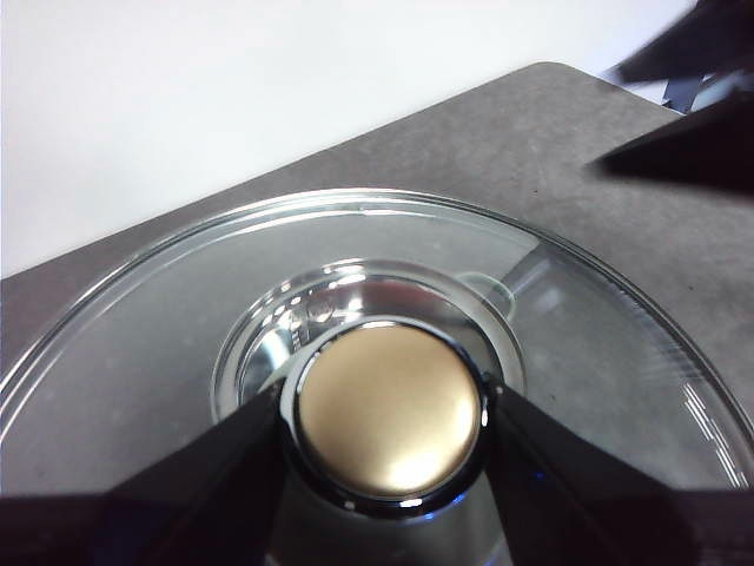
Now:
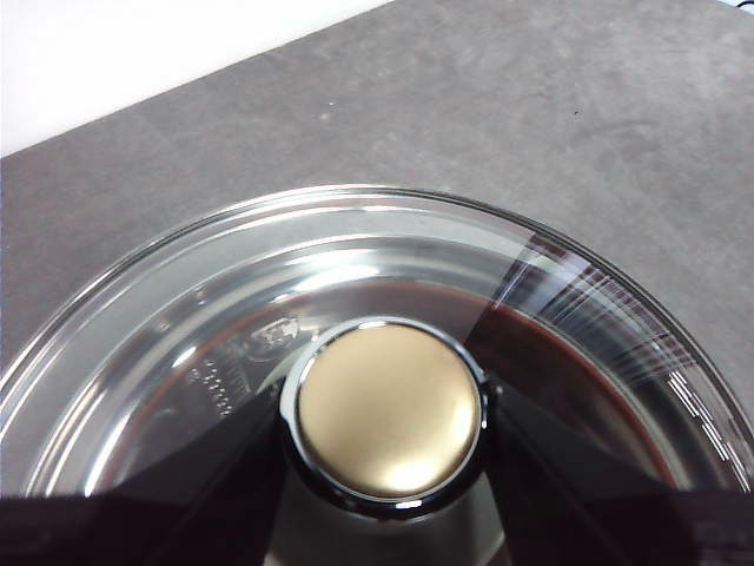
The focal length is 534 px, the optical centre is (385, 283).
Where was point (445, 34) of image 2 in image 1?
[452, 136]
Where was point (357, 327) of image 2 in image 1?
moved
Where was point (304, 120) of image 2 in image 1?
hidden
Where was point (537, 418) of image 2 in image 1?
on the gripper
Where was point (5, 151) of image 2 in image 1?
[161, 212]
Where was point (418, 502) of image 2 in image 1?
moved
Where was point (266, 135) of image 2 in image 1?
hidden
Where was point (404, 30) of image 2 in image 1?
[423, 132]
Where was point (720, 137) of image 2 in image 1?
[637, 208]
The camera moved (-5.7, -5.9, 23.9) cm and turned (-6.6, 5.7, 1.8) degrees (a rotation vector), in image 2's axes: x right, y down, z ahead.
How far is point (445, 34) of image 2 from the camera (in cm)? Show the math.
Match in image 1: (452, 136)
Lens distortion: small
Without the rotation = (452, 136) rotated by (6.6, -5.7, -1.8) degrees = (394, 67)
Disparity in x = 394 - 445 = -51 px
Pixels from centre = 394 - 385 = 9 px
Depth = (focal length · move right - pixels from centre · move ahead) / disparity = (534 · (-5.7) - 9 · 23.9) / (-51) = (-3043.8 - 215.1) / (-51) = -3258.9 / (-51) = 63.9 cm
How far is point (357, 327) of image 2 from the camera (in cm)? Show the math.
Match in image 1: it moved, so can't triangulate
Estimated depth ≈ 12.5 cm
